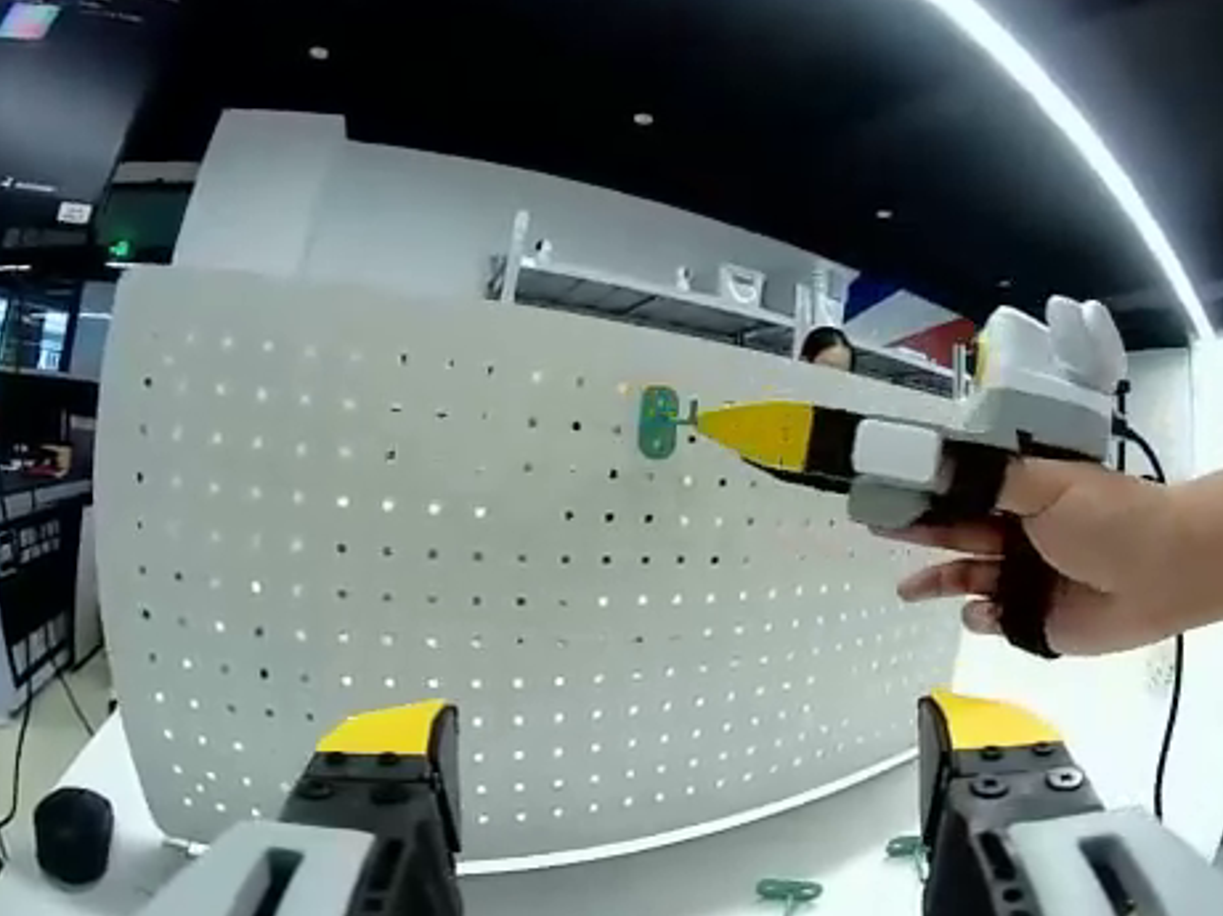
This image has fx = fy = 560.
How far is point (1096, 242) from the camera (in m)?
2.972
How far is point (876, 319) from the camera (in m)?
3.996
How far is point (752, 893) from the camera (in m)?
0.292
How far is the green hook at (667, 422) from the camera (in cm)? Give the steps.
True size ≈ 4.4 cm
Endpoints: (667, 386), (667, 458)
Apparent size = 458 − 386 = 72 px
Depth = focal length × true size / apparent size = 560 × 4.4 / 72 = 34.2 cm
